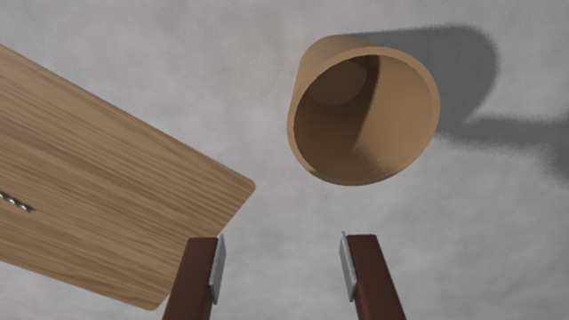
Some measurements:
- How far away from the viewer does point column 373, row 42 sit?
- 0.192 m
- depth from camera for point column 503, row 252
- 0.298 m
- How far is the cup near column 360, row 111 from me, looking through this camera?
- 0.193 m
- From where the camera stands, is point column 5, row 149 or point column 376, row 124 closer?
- point column 376, row 124
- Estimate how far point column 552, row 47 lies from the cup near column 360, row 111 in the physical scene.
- 0.127 m
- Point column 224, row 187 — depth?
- 0.247 m
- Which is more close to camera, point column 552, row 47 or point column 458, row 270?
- point column 552, row 47
